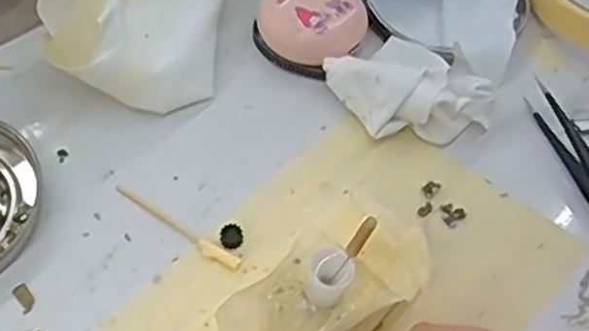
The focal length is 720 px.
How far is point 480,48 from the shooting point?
0.335 metres

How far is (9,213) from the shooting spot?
271 millimetres

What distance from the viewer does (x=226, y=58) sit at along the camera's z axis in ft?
1.075

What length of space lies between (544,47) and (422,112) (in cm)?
9.1

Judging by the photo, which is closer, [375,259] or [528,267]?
[375,259]

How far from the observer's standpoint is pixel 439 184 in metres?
0.294

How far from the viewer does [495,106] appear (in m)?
0.320

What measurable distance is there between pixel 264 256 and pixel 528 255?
0.103 meters

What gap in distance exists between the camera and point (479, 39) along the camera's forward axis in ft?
1.108

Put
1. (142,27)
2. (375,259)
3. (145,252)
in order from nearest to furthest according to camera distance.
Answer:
(375,259)
(145,252)
(142,27)

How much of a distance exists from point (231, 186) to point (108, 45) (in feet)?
0.244

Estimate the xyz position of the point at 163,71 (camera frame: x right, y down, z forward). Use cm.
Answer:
(-5.5, -3.9, 30.1)

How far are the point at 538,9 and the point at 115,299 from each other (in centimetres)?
24.2

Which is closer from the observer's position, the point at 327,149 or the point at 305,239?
the point at 305,239

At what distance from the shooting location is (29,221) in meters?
0.271

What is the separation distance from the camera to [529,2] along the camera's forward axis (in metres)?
0.358

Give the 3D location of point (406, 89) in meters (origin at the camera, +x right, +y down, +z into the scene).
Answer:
(0.046, -0.031, 0.301)

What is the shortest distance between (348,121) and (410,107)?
0.090ft

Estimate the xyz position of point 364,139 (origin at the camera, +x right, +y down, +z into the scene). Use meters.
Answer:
(0.029, -0.011, 0.305)

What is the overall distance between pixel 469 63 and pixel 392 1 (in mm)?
53

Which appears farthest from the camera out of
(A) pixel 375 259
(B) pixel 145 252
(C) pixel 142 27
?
(C) pixel 142 27

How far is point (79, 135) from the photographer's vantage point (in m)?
0.296

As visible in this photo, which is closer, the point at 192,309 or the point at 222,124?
the point at 192,309
